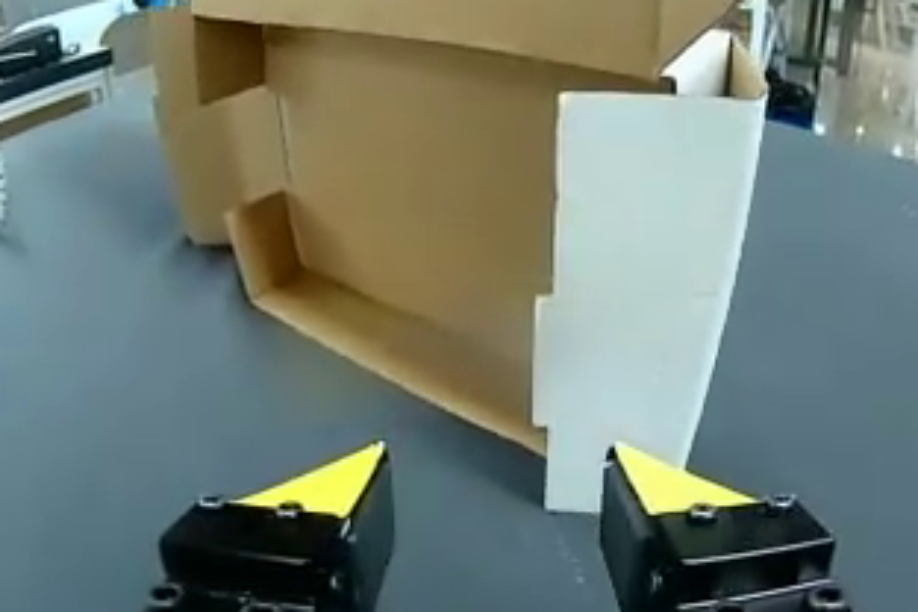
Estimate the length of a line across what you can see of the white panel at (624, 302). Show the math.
Physical size ≈ 4.1 cm
Endpoints: (548, 293), (726, 314)
Size in the image = √((726 - 548)² + (314 - 293)²) = 179 px
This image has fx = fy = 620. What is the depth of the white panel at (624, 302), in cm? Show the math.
Distance from the camera = focal length × physical size / size in the image = 620 × 4.1 / 179 = 14.2 cm
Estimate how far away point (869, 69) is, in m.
3.935
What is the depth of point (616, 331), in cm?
13.9
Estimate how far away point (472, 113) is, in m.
0.191
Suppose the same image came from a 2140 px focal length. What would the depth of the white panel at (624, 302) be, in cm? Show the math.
Distance from the camera = focal length × physical size / size in the image = 2140 × 4.1 / 179 = 49.0 cm
